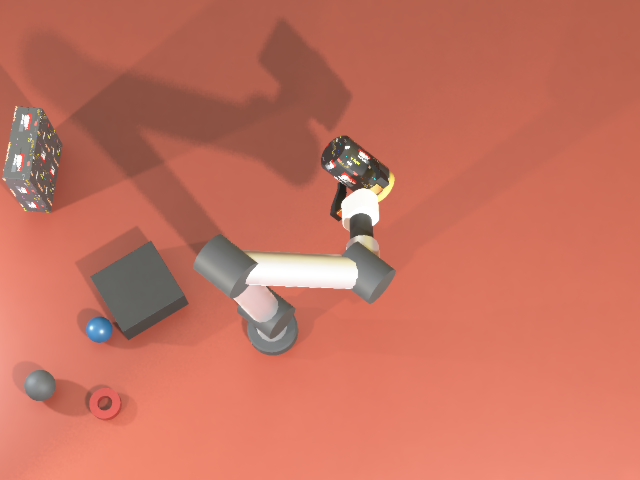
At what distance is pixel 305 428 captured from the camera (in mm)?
3570

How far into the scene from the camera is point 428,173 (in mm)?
3737

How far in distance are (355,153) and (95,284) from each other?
0.671 metres

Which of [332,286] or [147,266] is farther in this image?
[147,266]

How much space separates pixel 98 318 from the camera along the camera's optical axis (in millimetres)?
3628

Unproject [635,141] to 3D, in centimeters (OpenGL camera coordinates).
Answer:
(69.3, 21.6, -372.8)

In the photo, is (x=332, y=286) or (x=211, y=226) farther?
(x=211, y=226)

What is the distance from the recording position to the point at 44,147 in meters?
3.669

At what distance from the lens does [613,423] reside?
11.577ft

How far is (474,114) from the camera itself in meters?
3.775

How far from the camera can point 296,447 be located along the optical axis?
355.8cm

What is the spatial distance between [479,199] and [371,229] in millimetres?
514

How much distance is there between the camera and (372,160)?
132.71 inches

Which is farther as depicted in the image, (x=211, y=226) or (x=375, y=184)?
(x=211, y=226)

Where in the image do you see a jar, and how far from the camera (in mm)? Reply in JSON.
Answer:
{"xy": [353, 165], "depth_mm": 3359}

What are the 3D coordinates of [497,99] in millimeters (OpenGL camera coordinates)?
(395, 313, -3783)

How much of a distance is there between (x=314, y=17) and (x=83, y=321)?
871 mm

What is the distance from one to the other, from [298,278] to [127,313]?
61.9 cm
